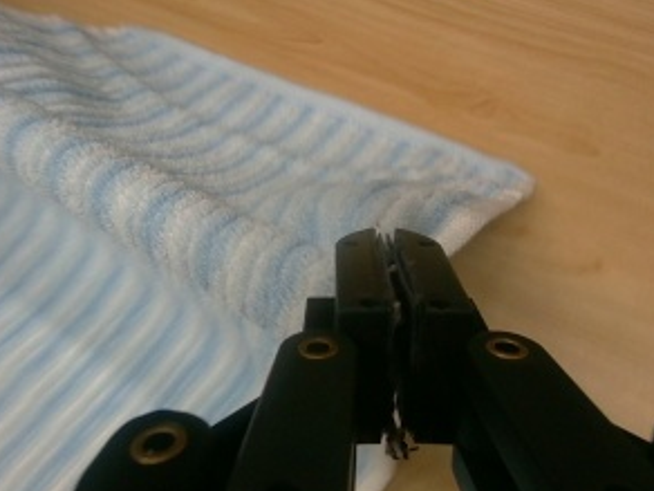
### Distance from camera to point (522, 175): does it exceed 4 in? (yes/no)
yes

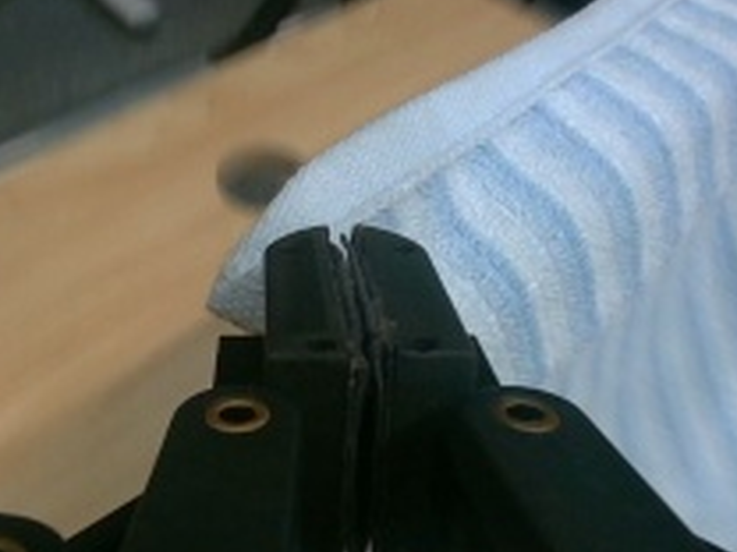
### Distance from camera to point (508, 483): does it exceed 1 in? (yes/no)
yes

